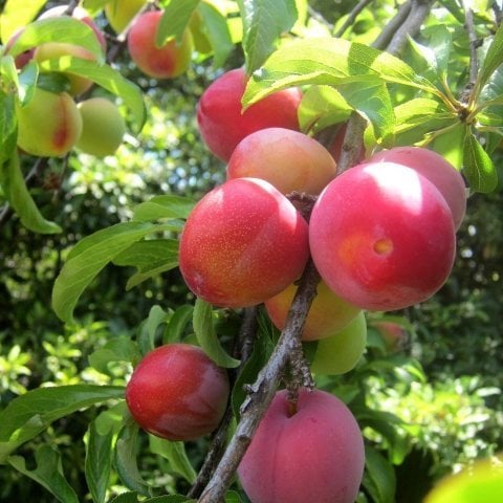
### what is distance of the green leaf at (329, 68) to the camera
0.357 m

